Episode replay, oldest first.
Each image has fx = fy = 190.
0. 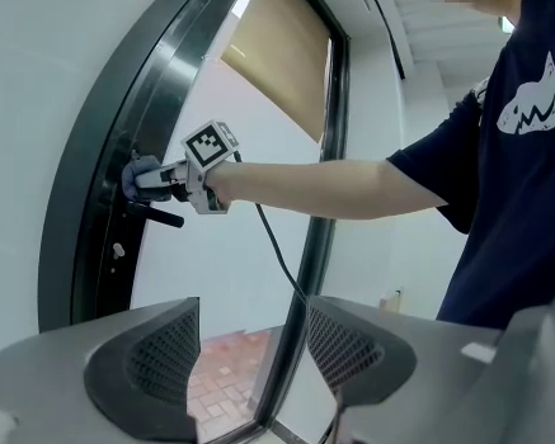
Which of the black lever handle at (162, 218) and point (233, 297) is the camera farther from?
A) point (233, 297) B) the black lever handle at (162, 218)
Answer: A
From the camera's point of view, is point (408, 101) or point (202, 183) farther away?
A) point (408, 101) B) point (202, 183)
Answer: A
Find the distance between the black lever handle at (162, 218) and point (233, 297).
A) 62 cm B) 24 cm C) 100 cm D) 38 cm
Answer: D
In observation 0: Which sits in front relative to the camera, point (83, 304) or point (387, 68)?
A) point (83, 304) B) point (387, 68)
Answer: A
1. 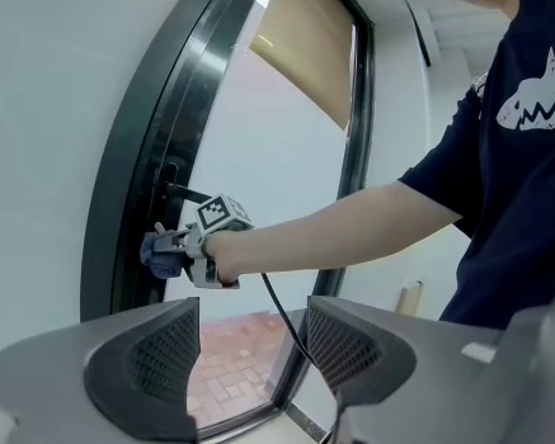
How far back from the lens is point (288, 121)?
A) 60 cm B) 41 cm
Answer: A
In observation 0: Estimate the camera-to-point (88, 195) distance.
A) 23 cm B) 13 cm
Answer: A
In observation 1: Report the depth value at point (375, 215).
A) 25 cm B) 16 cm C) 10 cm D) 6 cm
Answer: A
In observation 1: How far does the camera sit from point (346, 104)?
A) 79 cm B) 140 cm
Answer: A
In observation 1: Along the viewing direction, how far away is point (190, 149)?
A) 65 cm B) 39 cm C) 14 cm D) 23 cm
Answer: B
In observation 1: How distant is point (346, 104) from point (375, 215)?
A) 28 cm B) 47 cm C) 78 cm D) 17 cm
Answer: C
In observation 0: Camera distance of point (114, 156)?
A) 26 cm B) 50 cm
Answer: A
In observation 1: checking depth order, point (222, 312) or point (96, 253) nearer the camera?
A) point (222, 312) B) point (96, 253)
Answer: B
